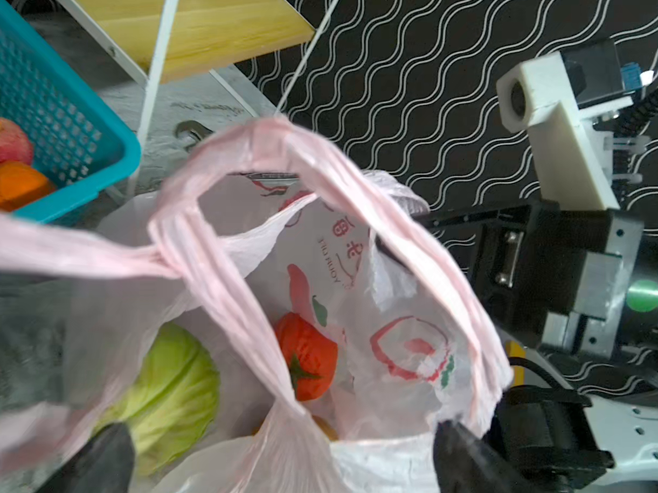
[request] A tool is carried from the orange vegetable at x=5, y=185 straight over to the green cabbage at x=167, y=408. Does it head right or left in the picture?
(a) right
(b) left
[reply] (a)
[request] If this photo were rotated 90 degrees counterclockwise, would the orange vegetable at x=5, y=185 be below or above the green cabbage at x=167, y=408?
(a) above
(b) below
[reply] (b)
